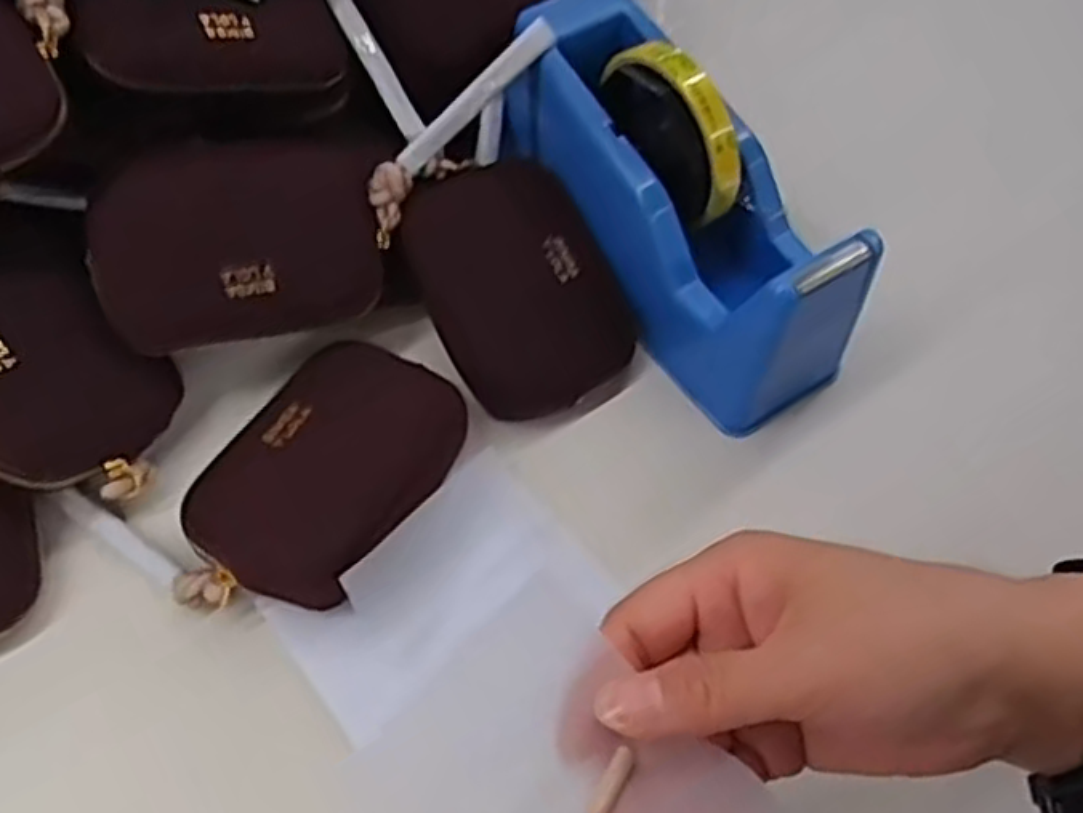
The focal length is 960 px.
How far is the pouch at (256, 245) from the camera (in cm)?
41.3
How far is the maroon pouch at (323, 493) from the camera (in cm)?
39.8
